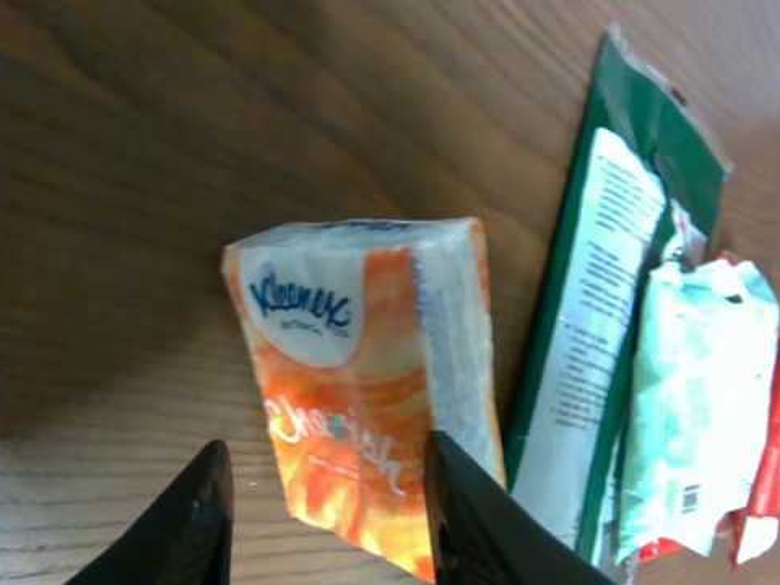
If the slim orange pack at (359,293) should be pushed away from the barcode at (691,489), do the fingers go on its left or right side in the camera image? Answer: right
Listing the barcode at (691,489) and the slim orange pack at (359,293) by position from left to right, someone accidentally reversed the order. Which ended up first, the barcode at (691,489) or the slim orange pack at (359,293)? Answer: the barcode
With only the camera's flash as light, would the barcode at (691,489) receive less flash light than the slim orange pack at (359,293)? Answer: yes
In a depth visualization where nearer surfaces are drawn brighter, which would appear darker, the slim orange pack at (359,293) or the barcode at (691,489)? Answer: the barcode
